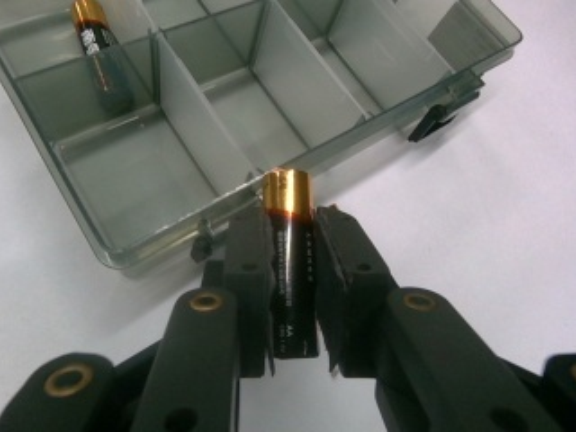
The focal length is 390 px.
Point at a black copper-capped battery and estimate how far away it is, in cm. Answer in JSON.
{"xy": [287, 198], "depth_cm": 9.5}
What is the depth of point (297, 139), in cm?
17.8
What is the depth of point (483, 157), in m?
0.199
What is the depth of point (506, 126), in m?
0.210
